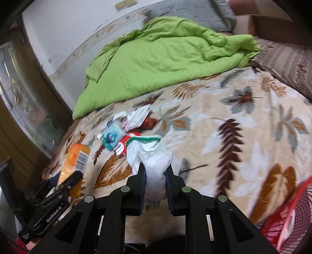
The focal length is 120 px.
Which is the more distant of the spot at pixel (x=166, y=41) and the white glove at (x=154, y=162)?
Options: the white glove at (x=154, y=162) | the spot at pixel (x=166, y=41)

the spot at pixel (x=166, y=41)

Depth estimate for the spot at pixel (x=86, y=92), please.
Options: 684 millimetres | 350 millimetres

684 millimetres

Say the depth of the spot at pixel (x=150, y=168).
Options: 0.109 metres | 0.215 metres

0.109 metres

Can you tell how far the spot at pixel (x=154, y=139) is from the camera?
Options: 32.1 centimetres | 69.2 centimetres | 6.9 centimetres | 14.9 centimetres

14.9 centimetres

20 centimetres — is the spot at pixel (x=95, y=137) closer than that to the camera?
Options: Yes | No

No

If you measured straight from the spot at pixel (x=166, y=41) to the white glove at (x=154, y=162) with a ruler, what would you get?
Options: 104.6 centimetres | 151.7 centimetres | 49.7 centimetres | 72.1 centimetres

72.1 centimetres

